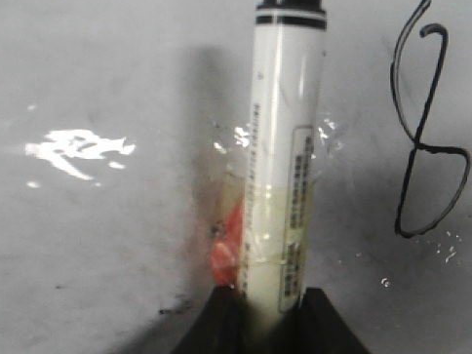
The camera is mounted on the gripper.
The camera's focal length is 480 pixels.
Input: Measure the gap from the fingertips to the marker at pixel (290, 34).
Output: 6.7 cm
